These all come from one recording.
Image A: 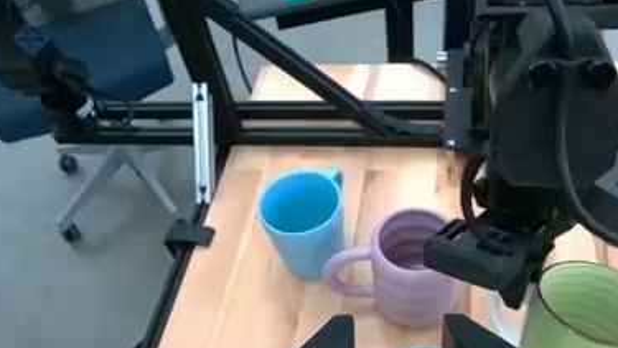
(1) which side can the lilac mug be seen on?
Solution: Right.
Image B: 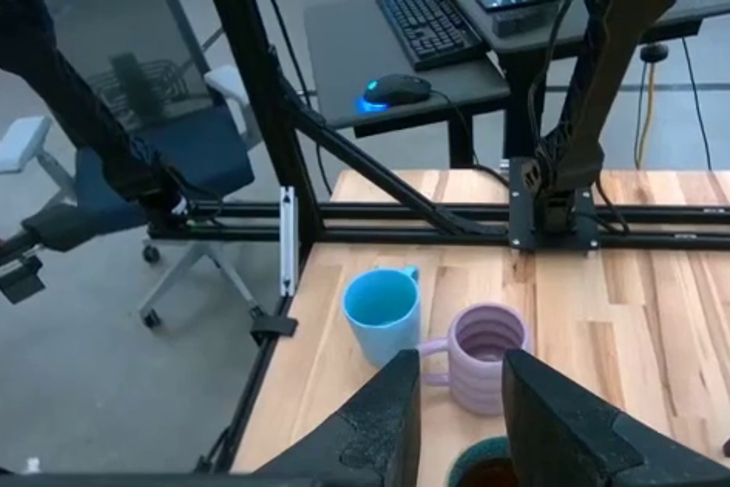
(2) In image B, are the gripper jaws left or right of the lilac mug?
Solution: Left.
